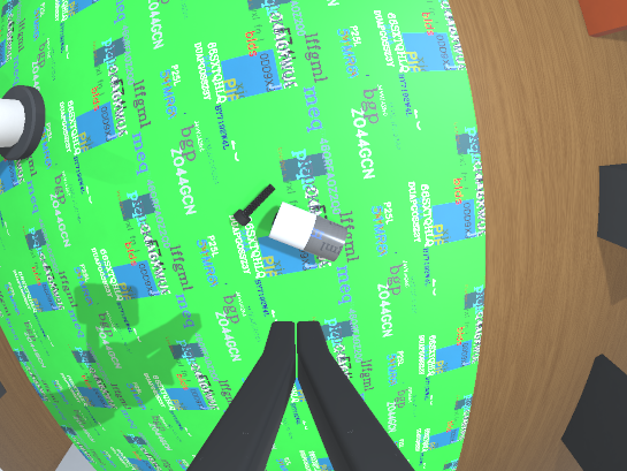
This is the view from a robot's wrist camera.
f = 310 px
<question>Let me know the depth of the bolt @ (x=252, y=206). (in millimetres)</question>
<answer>271</answer>
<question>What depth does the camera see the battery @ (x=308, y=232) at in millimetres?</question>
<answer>256</answer>
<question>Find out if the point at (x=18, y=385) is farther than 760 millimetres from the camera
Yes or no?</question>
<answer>yes</answer>
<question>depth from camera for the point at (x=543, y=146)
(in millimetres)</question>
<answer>1015</answer>
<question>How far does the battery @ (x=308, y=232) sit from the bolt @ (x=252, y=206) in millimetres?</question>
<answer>57</answer>
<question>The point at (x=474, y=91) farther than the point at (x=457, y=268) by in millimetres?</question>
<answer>655</answer>
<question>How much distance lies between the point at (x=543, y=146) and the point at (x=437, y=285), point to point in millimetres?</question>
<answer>1159</answer>
